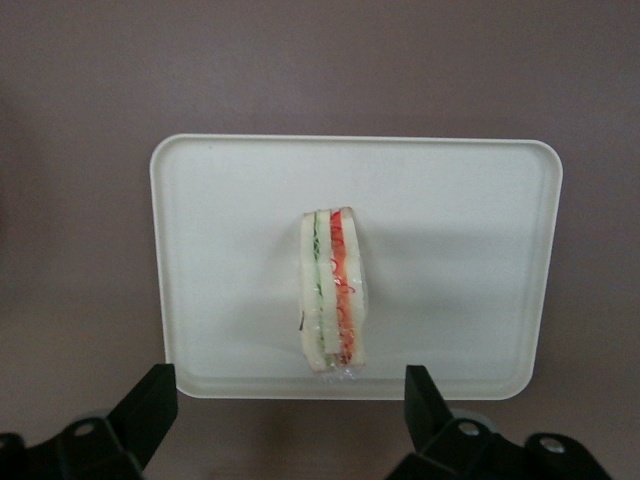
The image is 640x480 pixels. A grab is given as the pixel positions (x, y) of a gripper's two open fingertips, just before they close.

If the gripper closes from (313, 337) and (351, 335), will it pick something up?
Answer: No

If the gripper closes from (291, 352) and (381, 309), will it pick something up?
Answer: Yes

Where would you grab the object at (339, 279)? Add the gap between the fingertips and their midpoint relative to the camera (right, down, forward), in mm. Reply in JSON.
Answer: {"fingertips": [[285, 314], [384, 320]], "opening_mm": 81, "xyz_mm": [10, 59, 317]}

